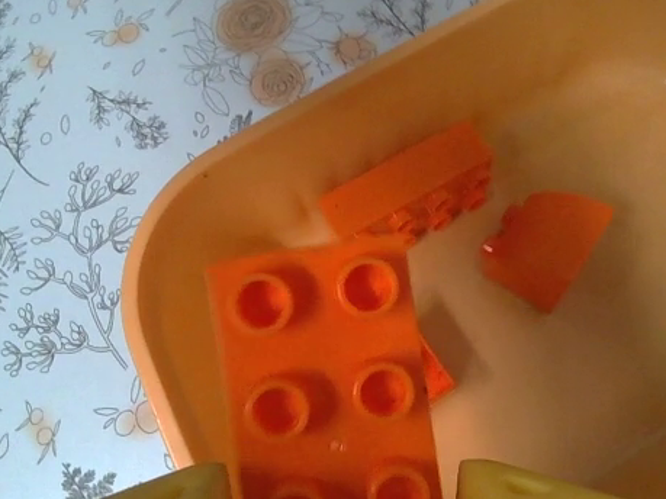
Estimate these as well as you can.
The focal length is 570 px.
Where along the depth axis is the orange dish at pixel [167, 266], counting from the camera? approximately 18 centimetres
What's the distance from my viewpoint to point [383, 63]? approximately 18 centimetres
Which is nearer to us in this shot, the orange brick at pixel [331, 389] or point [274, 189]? the orange brick at pixel [331, 389]
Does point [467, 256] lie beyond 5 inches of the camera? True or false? true
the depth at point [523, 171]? approximately 23 centimetres
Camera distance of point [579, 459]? approximately 19 centimetres
